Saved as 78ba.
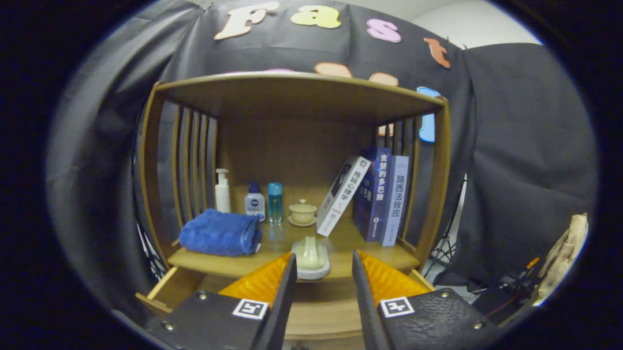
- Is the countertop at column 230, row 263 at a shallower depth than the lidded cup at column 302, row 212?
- yes
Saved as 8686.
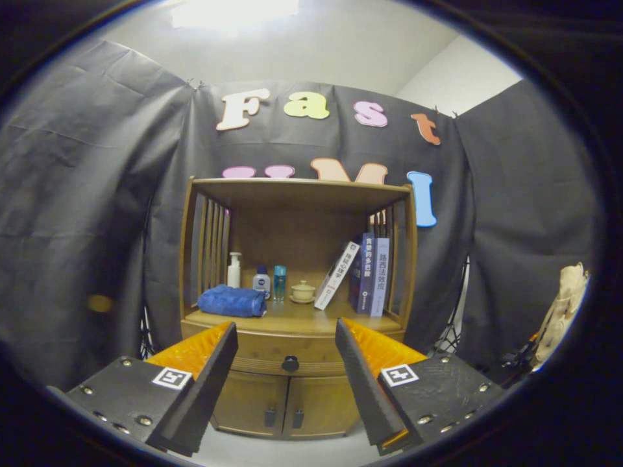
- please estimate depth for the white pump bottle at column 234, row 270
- 694 mm
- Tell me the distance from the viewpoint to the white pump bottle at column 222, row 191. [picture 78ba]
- 524 mm
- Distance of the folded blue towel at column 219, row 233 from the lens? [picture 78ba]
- 346 mm
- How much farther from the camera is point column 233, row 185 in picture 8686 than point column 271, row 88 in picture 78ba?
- 182 mm
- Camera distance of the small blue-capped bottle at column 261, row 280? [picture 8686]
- 713 mm
